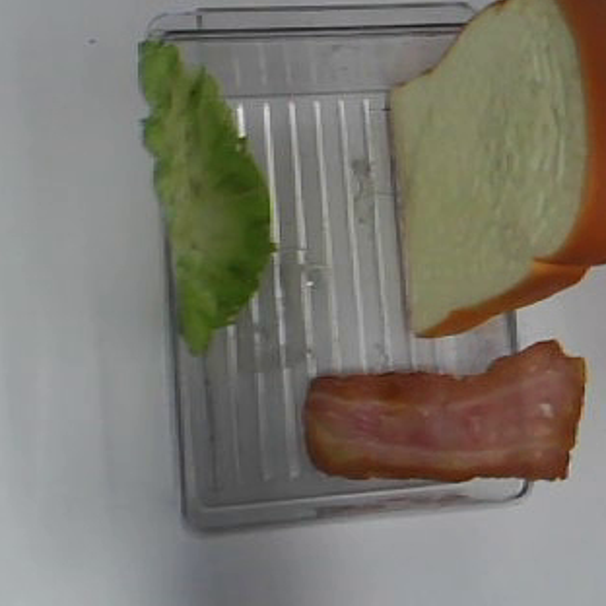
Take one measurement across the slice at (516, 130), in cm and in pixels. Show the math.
True size ≈ 10.3 cm
Endpoints: (504, 0), (533, 301)
Size in pixels = √((533 − 504)² + (301 − 0)²) = 302 px
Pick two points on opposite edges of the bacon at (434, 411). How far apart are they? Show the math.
True size ≈ 11.3 cm
Endpoints: (303, 414), (581, 409)
Size in pixels = √((581 − 303)² + (414 − 409)²) = 278 px
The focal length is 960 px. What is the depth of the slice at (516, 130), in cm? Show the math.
Distance = focal length × true size ÷ size in pixels = 960 × 10.3 ÷ 302 = 32.7 cm
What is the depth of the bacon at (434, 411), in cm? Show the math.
Distance = focal length × true size ÷ size in pixels = 960 × 11.3 ÷ 278 = 39.0 cm
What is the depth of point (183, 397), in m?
0.393
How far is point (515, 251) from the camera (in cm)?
32.2
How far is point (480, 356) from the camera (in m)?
0.414
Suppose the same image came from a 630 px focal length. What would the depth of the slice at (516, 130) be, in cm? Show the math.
Distance = focal length × true size ÷ size in pixels = 630 × 10.3 ÷ 302 = 21.5 cm
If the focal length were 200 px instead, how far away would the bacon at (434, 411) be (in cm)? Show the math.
Distance = focal length × true size ÷ size in pixels = 200 × 11.3 ÷ 278 = 8.1 cm
